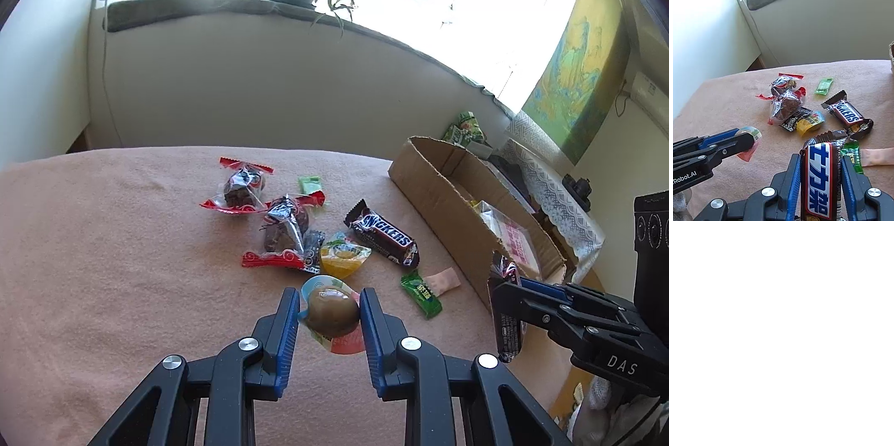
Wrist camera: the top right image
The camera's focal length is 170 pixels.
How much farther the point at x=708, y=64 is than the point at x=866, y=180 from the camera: 21.6 inches.
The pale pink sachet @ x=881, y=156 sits 6.5 inches from the camera.
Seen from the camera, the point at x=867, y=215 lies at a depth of 2.3 inches.
